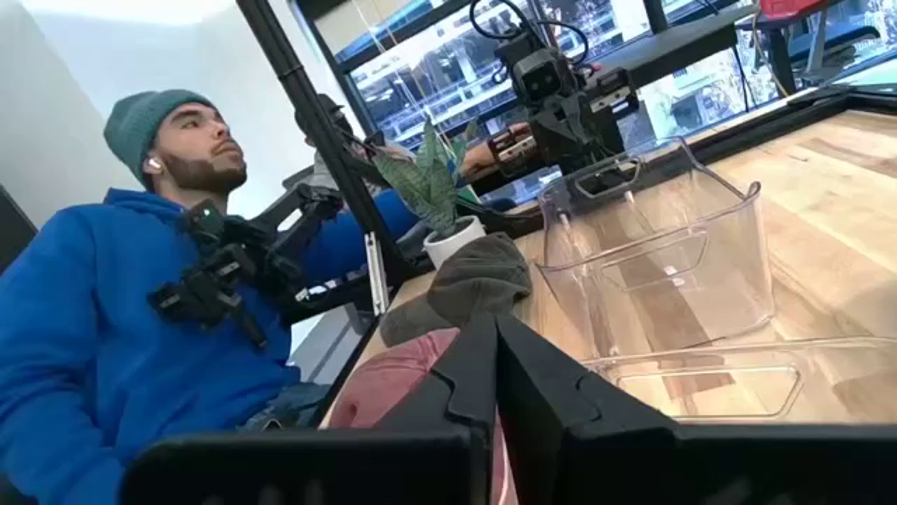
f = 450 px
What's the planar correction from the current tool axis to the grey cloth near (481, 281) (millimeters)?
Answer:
right 17 mm / down 166 mm
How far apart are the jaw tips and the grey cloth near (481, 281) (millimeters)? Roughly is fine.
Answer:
435 mm
